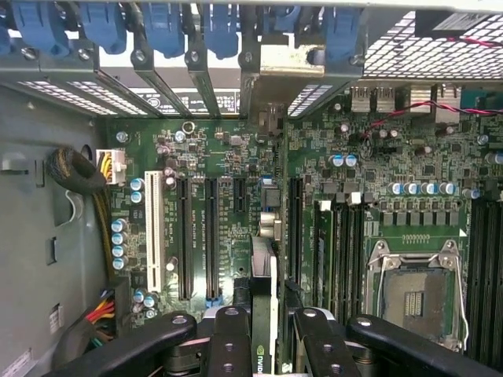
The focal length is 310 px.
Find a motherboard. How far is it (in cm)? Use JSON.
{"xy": [360, 202], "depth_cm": 21.7}
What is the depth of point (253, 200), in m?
0.230
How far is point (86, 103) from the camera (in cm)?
17.2
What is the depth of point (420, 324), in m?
0.241
